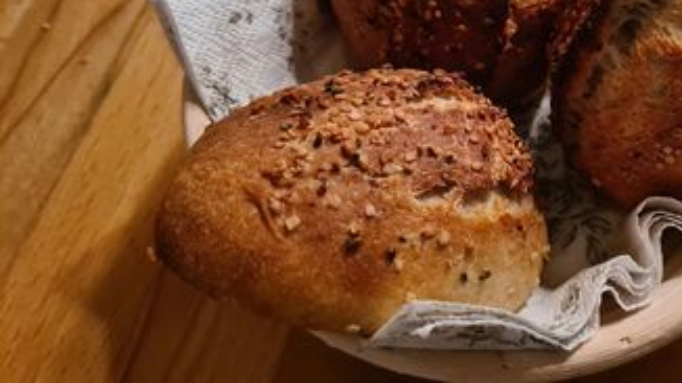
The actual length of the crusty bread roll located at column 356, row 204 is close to 110 mm.
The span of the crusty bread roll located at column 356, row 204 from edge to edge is 76 mm.
